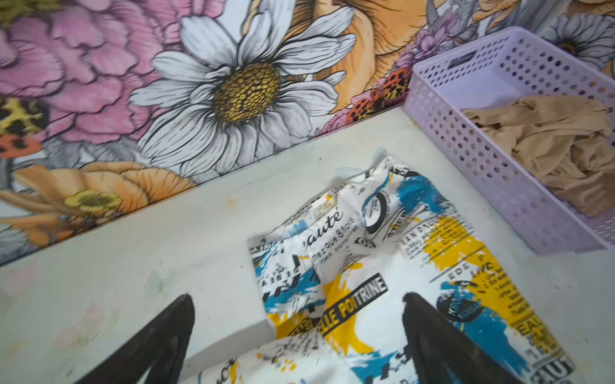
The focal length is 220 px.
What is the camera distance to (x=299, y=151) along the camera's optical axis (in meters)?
0.411

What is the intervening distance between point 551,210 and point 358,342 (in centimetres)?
27.9

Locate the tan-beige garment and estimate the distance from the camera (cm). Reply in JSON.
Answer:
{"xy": [548, 146], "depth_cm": 33.0}

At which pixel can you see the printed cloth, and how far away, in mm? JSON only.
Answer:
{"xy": [383, 266], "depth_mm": 245}

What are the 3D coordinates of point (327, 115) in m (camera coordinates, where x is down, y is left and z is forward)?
(-0.124, -0.052, 0.409)

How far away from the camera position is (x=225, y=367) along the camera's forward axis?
0.806 ft

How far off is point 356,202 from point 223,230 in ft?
0.722

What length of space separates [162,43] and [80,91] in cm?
9.9

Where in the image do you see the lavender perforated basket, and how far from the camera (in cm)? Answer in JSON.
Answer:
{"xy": [466, 139], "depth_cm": 34.0}

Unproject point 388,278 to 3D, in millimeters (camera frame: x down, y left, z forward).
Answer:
(96, -97, 236)

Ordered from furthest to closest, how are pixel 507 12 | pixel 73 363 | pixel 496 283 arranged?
pixel 507 12 → pixel 73 363 → pixel 496 283

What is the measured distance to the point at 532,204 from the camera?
0.282m

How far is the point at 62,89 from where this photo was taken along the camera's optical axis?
217 mm

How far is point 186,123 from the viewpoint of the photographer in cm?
30.2

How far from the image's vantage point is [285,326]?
0.283 metres

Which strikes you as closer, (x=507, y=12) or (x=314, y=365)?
(x=314, y=365)

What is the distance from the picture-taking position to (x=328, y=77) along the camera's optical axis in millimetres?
342

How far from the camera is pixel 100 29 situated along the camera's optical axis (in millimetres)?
195

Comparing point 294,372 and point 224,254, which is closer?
point 294,372

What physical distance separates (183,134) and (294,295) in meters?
0.266
